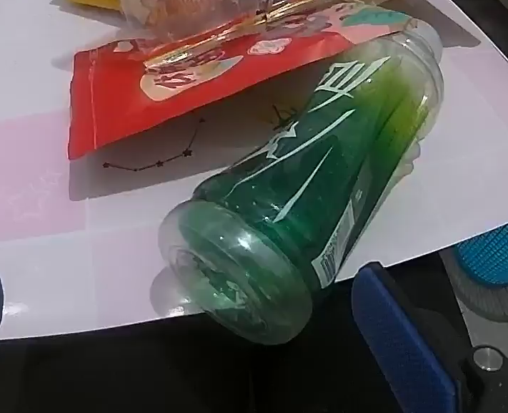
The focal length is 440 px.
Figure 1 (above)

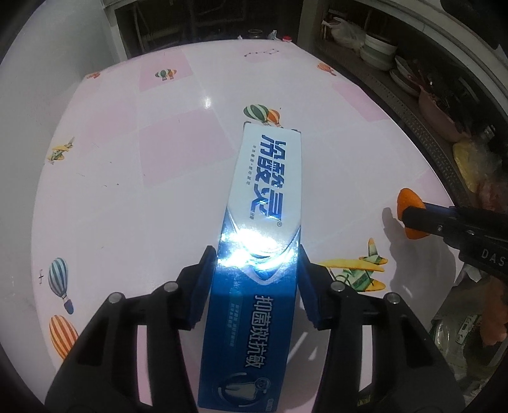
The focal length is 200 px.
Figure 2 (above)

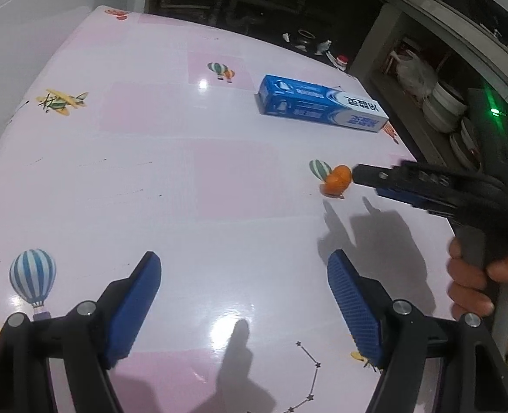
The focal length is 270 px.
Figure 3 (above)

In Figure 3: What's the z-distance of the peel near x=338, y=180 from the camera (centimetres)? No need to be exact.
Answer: 27 cm
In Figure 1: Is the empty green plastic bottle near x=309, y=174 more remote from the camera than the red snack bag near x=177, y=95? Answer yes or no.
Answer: no
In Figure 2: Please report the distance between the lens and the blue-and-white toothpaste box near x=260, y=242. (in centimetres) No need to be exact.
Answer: 11 cm
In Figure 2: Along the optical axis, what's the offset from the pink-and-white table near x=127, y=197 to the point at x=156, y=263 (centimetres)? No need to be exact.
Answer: -2 cm
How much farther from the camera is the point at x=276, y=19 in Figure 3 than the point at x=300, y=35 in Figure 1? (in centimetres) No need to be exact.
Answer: 95 cm
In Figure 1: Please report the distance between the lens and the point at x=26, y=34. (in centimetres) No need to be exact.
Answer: 31 cm
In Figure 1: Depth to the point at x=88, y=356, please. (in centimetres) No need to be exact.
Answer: 22 cm
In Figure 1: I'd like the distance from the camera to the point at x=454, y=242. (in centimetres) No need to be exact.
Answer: 24 cm
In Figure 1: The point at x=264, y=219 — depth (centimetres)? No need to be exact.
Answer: 15 cm
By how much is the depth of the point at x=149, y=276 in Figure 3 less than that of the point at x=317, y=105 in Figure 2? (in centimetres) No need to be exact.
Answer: 13 cm
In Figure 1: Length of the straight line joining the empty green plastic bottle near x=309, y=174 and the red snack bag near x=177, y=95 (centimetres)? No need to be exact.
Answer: 9 cm
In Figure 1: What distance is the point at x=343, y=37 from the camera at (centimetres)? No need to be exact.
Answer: 22 cm
